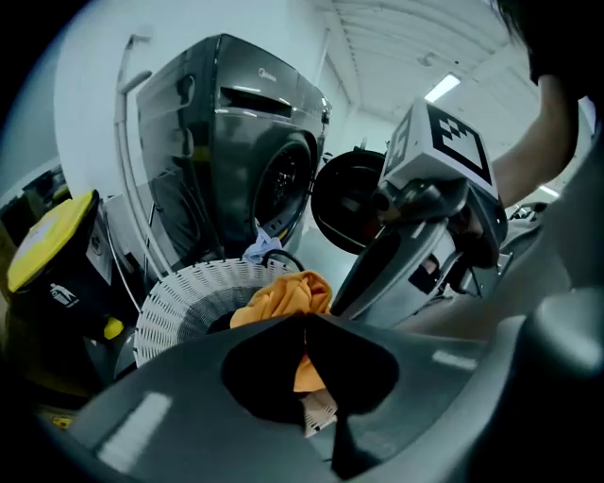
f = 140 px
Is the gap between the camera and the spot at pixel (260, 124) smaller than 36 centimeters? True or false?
true
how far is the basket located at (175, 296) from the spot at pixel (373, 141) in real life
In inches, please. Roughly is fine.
229
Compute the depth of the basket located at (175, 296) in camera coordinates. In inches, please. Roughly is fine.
11
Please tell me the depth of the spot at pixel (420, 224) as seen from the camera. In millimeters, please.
76
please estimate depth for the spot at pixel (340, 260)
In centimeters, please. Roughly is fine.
105
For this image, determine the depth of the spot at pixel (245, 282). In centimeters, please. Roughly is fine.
40
